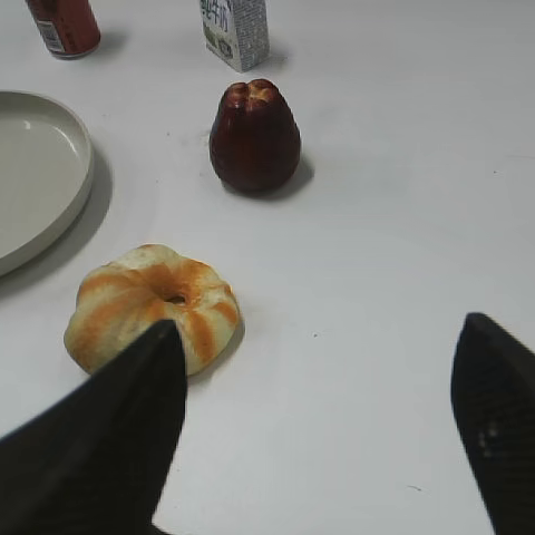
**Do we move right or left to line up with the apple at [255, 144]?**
left

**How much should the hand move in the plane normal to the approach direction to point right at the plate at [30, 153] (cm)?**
24 centimeters to the left; 5 centimeters down

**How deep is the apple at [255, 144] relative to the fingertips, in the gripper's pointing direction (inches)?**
12 inches

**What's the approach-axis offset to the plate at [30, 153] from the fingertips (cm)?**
37 centimeters

